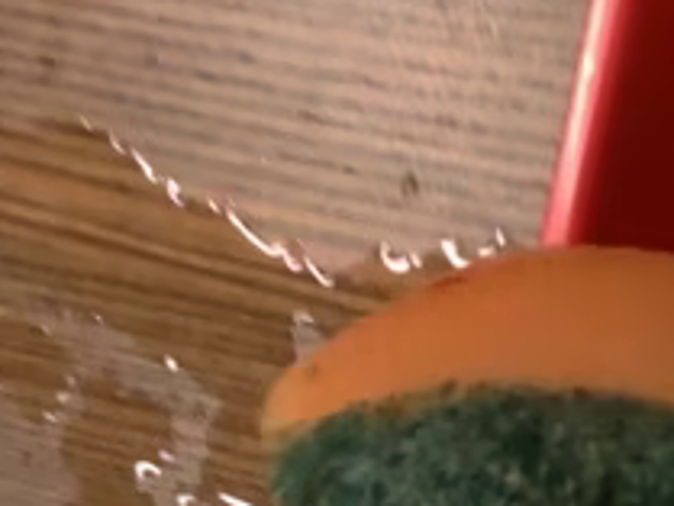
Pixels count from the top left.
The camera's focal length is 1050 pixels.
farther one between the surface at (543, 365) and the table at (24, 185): the table at (24, 185)
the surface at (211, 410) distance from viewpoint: 6.2 inches
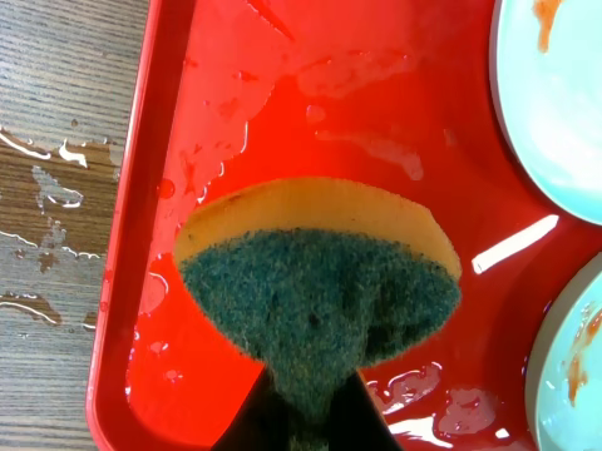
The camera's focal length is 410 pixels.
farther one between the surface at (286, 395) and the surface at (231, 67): the surface at (231, 67)
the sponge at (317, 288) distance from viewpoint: 3.0 inches
